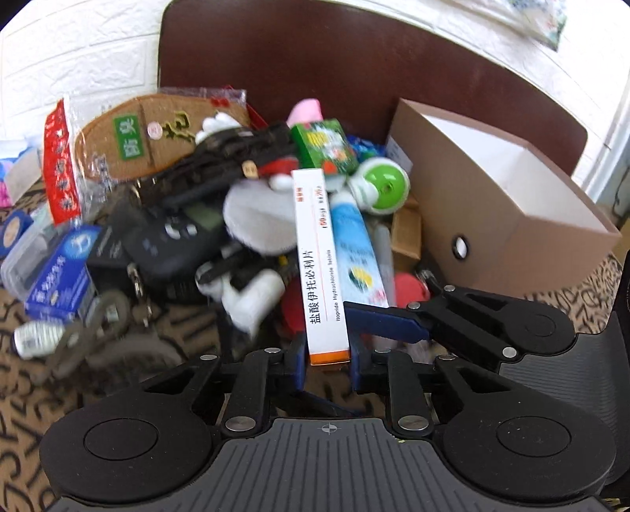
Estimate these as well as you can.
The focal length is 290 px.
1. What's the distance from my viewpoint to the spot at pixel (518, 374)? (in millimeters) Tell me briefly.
Relative to the camera, the spot at pixel (518, 374) sits at a depth of 103 mm.
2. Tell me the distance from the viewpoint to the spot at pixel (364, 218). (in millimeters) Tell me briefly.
The spot at pixel (364, 218) is at a depth of 319 mm.
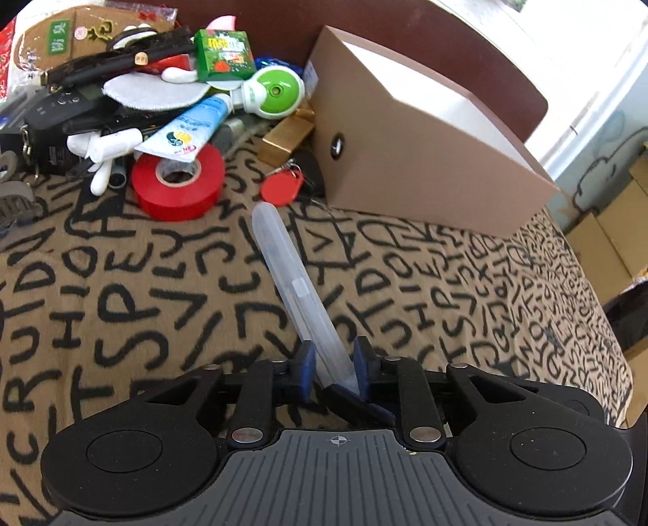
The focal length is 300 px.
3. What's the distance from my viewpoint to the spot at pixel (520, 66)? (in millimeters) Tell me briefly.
Relative to the camera, the spot at pixel (520, 66) sits at a depth of 443 mm.
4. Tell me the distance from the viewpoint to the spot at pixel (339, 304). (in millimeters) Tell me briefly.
The spot at pixel (339, 304) is at a depth of 214 mm.
